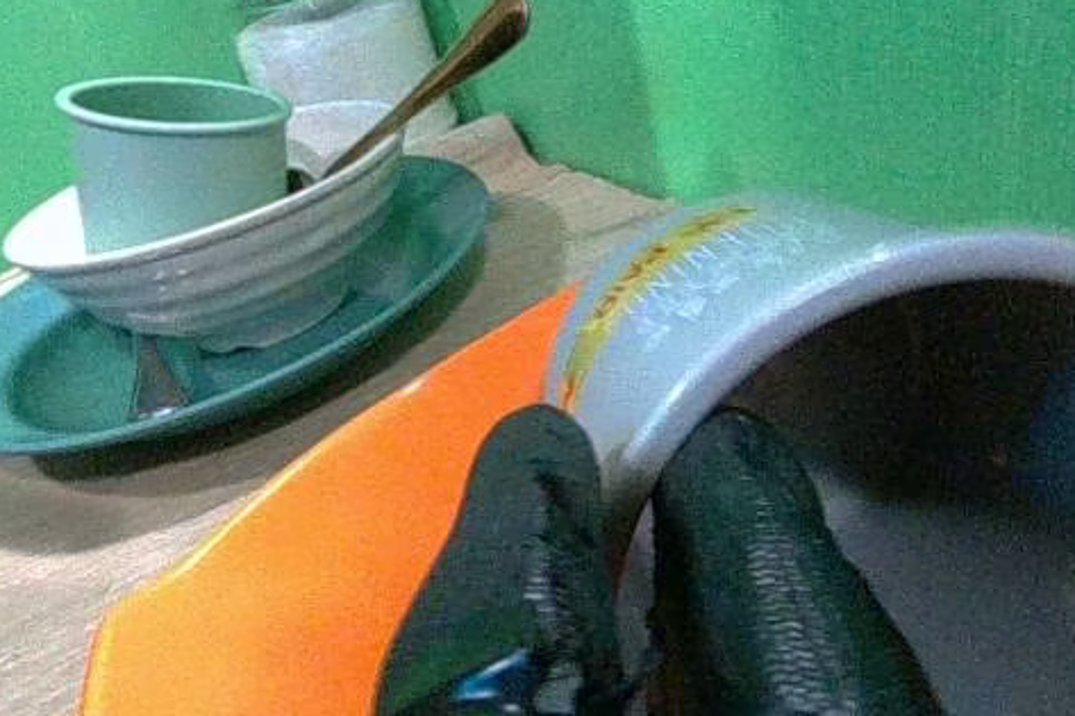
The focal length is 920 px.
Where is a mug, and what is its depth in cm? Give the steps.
Pixel: (180, 155)
Edge pixels: (78, 170), (283, 129)
Span in pixels = √((283 − 78)² + (170 − 129)²) = 209 px
Physical span ≈ 7.1 cm
Depth = focal length × physical span / span in pixels = 920 × 7.1 / 209 = 31.3 cm
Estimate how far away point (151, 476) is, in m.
0.303
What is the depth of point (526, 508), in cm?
7.2
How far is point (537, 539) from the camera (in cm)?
6.8
